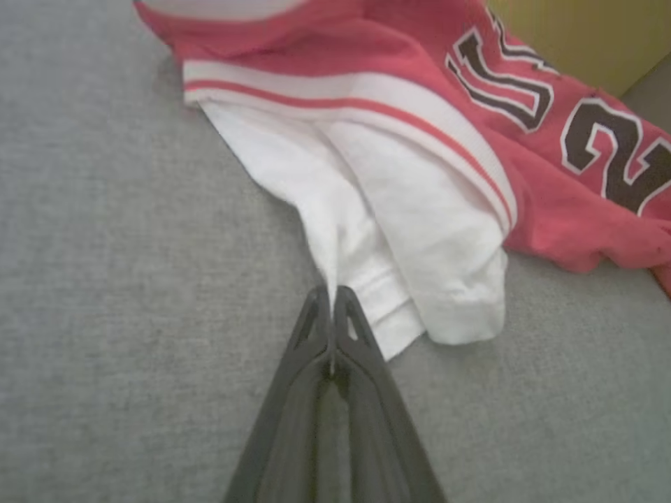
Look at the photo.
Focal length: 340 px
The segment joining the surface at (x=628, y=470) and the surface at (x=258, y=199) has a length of 17.9 cm.
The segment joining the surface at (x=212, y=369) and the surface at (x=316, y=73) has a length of 10.7 cm.
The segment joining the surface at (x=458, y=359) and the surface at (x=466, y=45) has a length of 14.1 cm.
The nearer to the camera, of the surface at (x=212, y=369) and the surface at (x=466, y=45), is the surface at (x=212, y=369).
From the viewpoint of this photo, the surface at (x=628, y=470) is 12.8 cm away.
